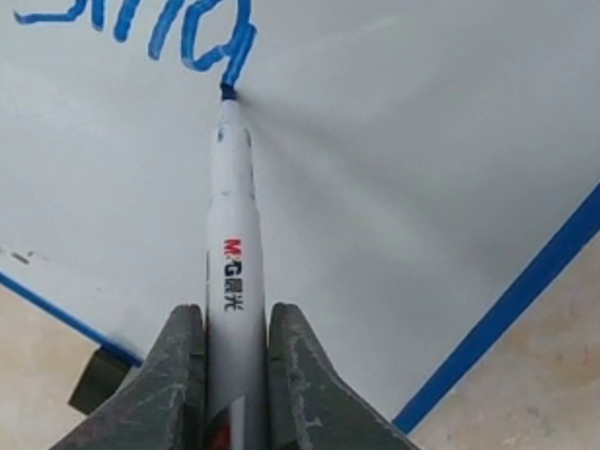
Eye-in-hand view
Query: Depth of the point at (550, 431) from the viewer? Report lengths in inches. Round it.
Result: ~12 in.
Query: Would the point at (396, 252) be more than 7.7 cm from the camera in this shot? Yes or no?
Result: Yes.
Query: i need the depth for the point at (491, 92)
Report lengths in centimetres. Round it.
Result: ~15 cm.
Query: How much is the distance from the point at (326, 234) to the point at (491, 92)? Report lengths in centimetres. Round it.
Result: ~6 cm.
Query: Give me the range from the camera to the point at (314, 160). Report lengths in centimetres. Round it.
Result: ~18 cm.
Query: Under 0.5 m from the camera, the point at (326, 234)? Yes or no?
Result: Yes.
